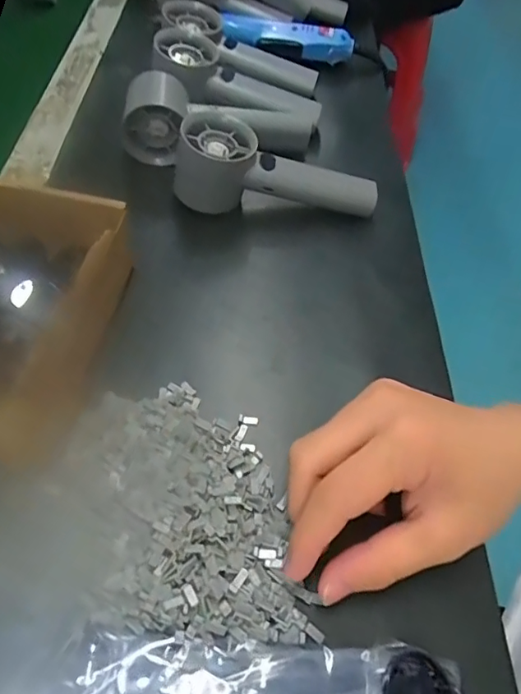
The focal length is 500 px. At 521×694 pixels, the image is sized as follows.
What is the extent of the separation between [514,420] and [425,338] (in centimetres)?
10.5

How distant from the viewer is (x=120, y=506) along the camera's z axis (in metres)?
0.26

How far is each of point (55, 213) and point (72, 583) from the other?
0.22 m

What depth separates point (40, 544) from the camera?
251mm

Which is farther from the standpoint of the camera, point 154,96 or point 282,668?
point 154,96

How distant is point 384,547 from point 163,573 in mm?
105

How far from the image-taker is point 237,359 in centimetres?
41.6

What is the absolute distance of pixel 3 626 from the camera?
0.23 metres

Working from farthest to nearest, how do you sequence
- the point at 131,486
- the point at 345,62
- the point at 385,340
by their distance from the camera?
the point at 345,62, the point at 385,340, the point at 131,486

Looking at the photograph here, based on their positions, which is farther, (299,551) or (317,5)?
(317,5)

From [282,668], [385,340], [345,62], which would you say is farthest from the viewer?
[345,62]

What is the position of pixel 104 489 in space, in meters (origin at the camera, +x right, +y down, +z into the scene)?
(-0.079, 0.073, 0.263)

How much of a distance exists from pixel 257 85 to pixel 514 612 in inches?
19.46

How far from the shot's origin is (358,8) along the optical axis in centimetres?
59.7

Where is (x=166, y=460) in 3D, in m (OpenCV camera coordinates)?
(-0.050, 0.060, 0.271)

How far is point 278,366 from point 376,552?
0.19m

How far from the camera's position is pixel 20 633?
23.2 cm

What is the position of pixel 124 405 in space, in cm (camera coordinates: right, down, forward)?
(-7.9, 3.4, 29.8)

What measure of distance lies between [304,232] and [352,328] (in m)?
0.09

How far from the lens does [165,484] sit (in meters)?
0.27

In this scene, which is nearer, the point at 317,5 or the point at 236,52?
the point at 236,52

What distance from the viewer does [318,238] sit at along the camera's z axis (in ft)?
1.28

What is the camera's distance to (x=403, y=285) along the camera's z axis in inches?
14.26
